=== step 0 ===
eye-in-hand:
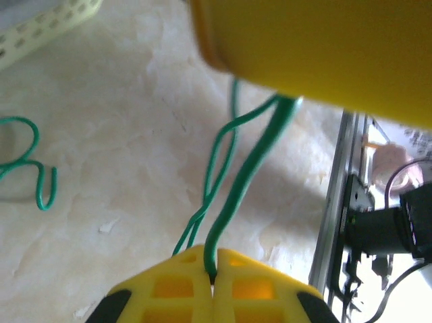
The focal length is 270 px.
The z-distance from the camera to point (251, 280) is 2.8 inches.
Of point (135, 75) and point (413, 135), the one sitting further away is point (413, 135).
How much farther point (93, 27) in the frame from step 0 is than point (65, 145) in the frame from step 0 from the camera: 1.6 inches.
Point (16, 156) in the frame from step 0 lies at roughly 6.5 inches from the camera.
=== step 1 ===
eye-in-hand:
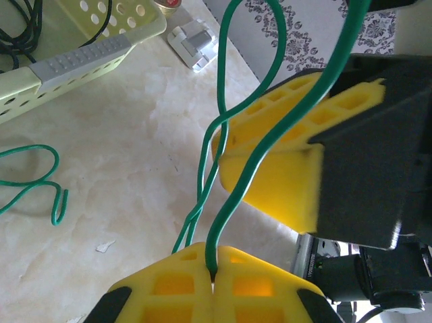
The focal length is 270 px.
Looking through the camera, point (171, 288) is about 2.9 inches away.
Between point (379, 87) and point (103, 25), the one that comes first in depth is point (379, 87).
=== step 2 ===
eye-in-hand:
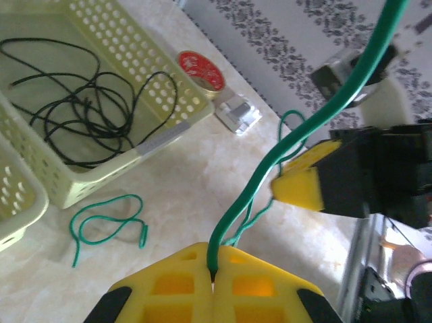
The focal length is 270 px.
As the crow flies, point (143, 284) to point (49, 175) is 7.9 inches.
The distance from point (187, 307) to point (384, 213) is 7.6 inches.
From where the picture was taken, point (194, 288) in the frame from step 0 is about 2.6 inches away.
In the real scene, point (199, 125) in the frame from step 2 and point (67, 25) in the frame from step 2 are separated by 9.7 inches, point to point.
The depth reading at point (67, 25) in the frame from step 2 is 15.4 inches.
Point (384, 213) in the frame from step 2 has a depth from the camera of 7.7 inches.
